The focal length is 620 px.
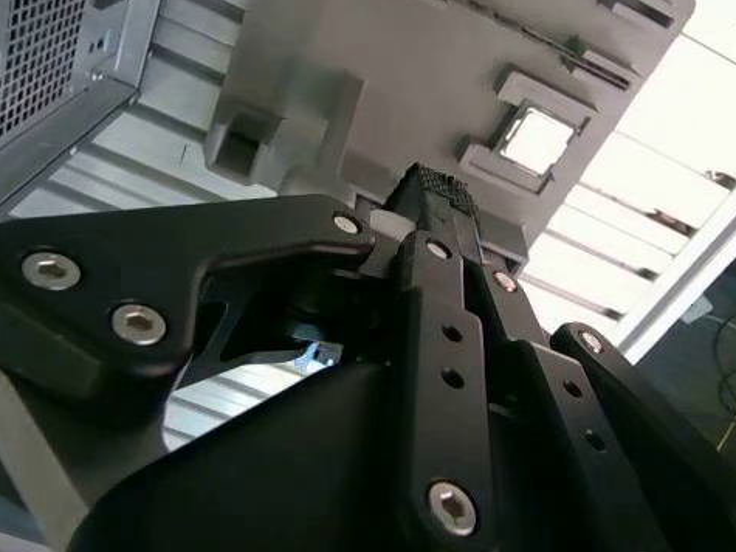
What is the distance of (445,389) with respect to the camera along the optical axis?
0.277ft

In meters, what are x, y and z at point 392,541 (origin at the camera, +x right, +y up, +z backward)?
(0.003, -0.027, -0.065)

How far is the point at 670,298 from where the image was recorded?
1.409ft

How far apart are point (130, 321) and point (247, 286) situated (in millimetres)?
28

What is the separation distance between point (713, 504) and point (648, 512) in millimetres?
22

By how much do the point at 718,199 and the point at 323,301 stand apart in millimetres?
356

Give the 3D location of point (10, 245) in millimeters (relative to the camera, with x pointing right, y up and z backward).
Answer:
(-44, 4, -76)

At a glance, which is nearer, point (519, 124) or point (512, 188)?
point (519, 124)

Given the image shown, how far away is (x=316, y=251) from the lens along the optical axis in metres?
0.11

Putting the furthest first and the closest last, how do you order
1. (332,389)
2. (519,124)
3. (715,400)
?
(715,400) > (519,124) > (332,389)

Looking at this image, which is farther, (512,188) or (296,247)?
(512,188)

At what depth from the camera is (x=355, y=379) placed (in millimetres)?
90

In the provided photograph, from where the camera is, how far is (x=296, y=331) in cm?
11.4

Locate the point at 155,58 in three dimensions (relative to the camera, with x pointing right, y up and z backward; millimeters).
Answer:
(-124, 127, -354)

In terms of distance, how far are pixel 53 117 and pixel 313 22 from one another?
14.1 centimetres

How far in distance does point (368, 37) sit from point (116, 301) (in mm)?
290

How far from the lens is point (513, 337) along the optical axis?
11.1 cm

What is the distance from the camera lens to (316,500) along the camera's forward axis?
0.07 metres

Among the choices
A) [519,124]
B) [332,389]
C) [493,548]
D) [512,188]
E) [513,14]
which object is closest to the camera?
[493,548]

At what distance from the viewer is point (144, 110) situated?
0.37 m

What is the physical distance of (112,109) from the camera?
32.9 centimetres

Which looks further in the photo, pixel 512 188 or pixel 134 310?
pixel 512 188

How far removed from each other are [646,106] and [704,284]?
0.472 ft
